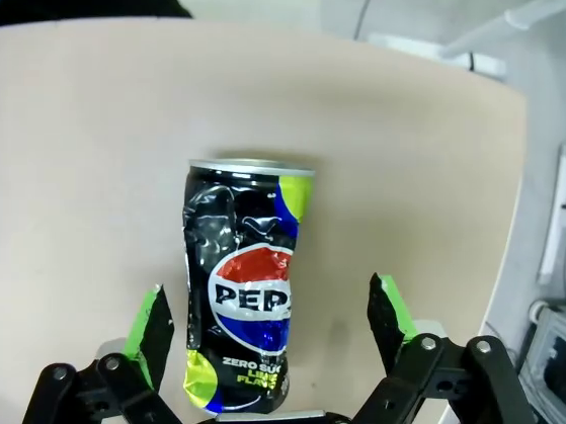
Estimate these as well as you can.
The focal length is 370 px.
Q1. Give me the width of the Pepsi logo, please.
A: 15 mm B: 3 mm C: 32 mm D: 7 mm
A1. C: 32 mm

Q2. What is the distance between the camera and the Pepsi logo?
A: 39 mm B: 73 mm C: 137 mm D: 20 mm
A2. C: 137 mm

